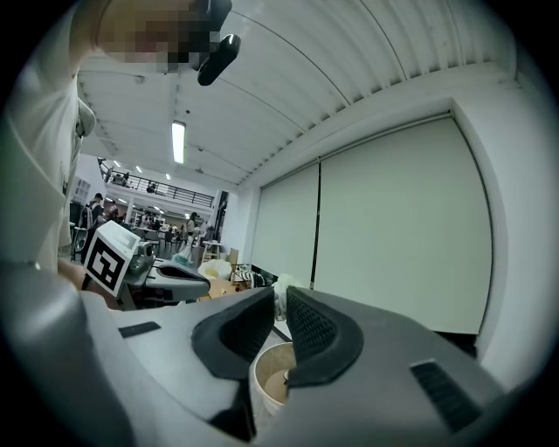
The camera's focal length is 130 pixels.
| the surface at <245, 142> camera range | 6.9 ft |
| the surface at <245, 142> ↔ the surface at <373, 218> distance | 7.5 ft |
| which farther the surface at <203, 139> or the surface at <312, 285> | the surface at <203, 139> |
